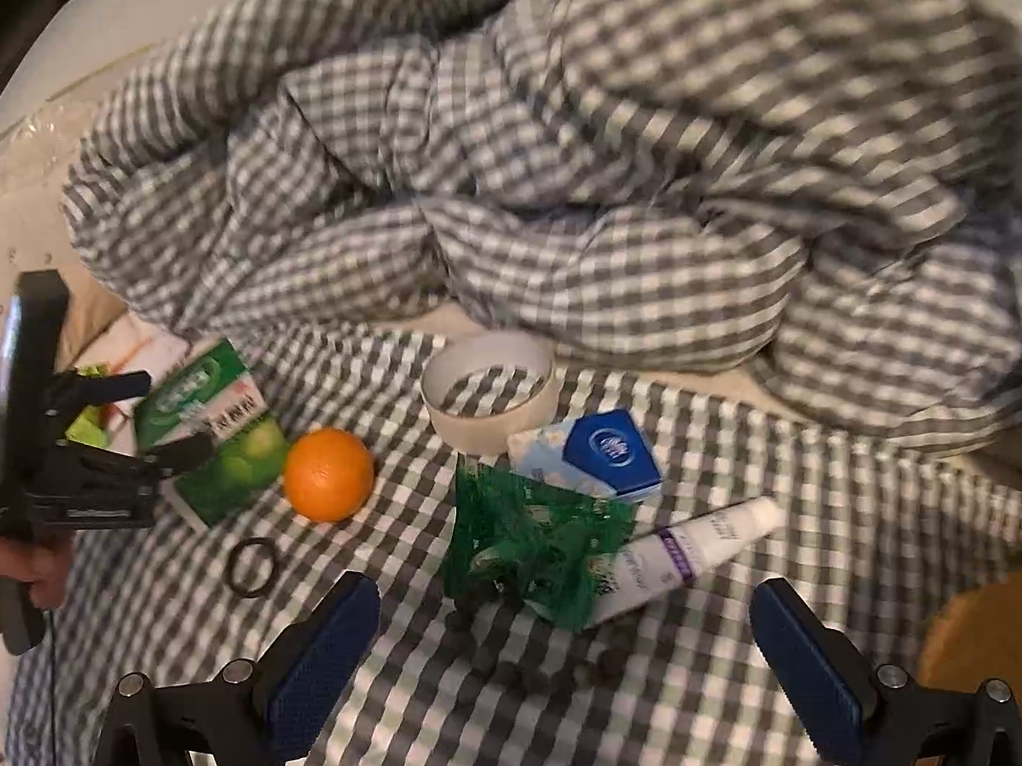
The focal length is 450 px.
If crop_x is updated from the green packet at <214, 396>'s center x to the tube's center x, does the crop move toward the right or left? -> right
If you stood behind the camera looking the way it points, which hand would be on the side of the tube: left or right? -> right
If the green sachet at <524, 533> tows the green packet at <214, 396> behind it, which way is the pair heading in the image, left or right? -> right
